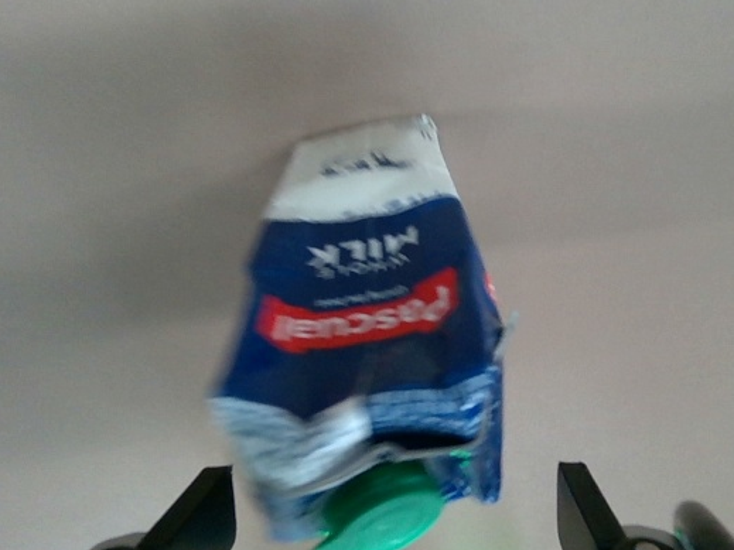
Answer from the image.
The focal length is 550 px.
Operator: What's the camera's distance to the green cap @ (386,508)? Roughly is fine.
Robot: About 5 inches
